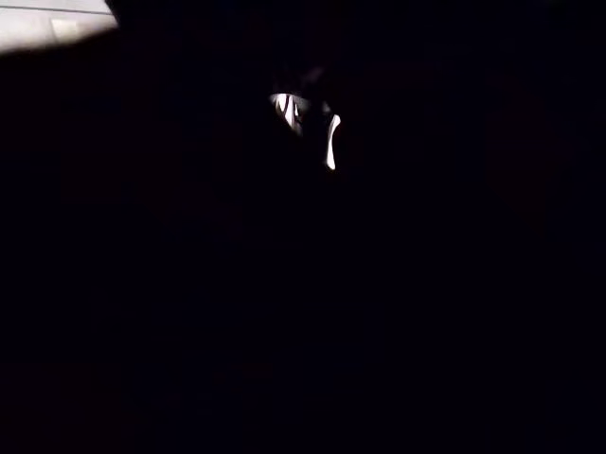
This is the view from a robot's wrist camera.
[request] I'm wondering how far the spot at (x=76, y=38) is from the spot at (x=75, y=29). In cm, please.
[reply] 1.9 cm.
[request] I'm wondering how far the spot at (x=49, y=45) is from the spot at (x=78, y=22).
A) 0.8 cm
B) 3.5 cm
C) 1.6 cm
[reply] B
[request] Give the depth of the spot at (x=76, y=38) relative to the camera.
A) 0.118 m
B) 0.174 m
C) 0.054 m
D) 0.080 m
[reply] C
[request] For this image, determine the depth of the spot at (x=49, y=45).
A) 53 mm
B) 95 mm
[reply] A
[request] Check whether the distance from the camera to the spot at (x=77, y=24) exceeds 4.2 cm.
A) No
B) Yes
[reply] B
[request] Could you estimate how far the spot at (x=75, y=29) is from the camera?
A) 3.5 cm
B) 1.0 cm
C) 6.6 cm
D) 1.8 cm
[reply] C
